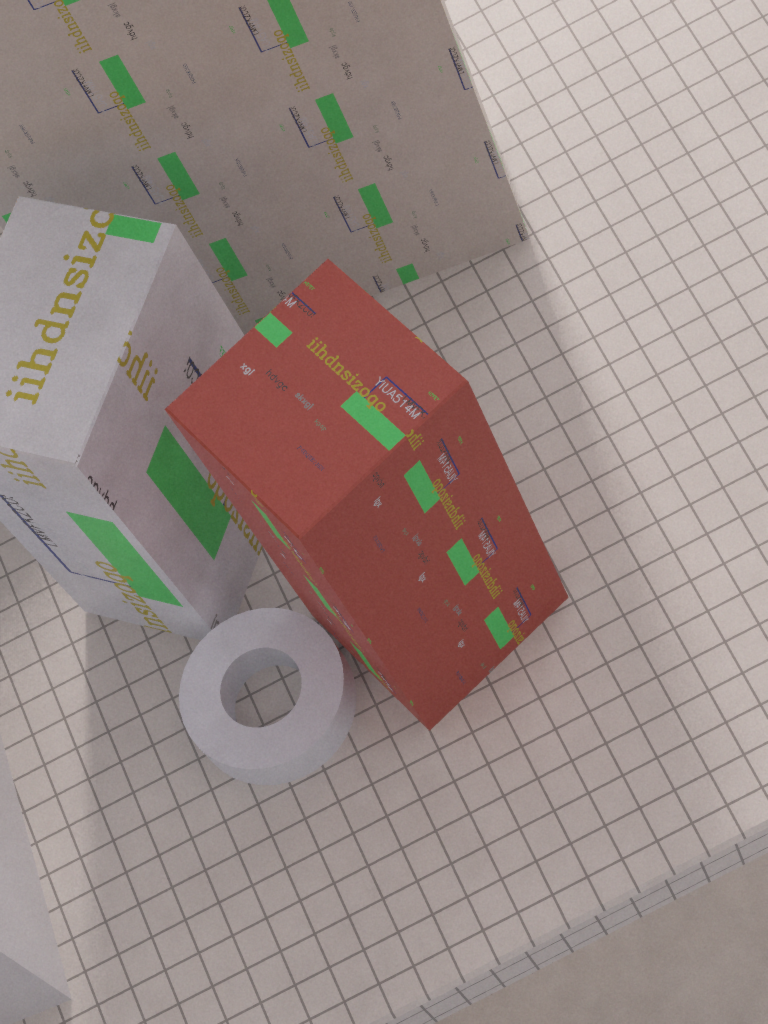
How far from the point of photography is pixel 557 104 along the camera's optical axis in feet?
3.352

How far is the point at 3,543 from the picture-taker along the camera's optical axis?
3.278 ft

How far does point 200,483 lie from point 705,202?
0.241 m

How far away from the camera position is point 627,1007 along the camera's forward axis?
4.991 ft

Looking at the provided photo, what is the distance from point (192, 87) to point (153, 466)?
134mm

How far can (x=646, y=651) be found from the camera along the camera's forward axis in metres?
0.911

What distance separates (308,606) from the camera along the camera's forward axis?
3.057ft

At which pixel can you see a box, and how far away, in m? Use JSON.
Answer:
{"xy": [374, 490], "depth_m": 0.774}

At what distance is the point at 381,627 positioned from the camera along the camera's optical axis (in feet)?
2.748

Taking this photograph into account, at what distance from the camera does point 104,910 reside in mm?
921

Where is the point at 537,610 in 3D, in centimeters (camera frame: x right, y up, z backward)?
(5.7, -3.7, -91.5)

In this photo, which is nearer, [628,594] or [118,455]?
[118,455]

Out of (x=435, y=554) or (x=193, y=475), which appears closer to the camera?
(x=435, y=554)

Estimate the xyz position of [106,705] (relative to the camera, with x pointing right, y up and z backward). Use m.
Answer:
(-0.108, -0.075, -0.957)

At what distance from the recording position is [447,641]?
34.64 inches

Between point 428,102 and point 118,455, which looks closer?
point 118,455

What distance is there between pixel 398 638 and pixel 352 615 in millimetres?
39

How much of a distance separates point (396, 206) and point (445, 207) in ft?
0.070
